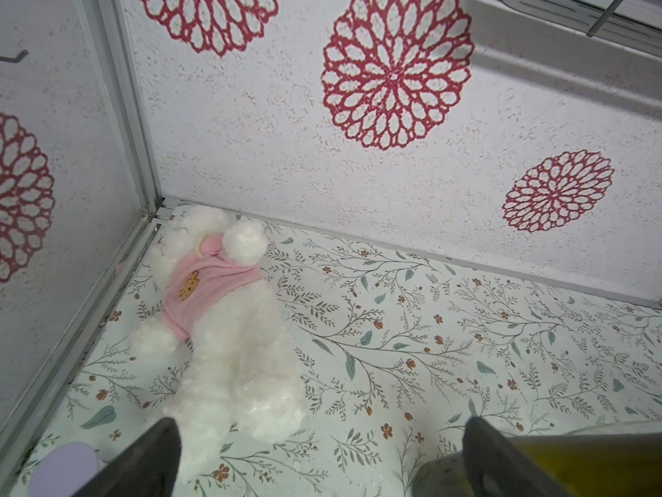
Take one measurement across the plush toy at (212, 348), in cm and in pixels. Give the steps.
True size ≈ 25.1 cm
Edges: (180, 217), (231, 425)
Apparent size = √((231 − 180)² + (425 − 217)²) = 214 px
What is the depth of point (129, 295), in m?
0.428
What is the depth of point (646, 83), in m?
0.411
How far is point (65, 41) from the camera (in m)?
0.349
